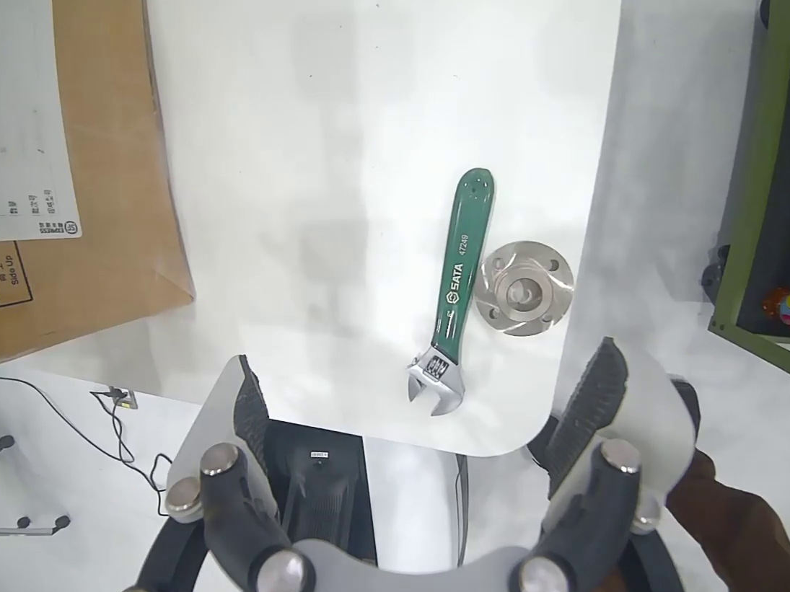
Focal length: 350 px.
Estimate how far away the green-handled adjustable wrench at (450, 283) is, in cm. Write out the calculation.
Real span ≈ 13.6 cm
Edge pixels: (434, 390), (467, 172)
Span in pixels = √((467 - 434)² + (390 - 172)²) = 220 px
Distance from the camera = focal length · real span / span in pixels = 350 · 13.6 / 220 = 21.6 cm
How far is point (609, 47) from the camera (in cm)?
16.1
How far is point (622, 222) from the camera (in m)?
0.72
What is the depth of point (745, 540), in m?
0.49
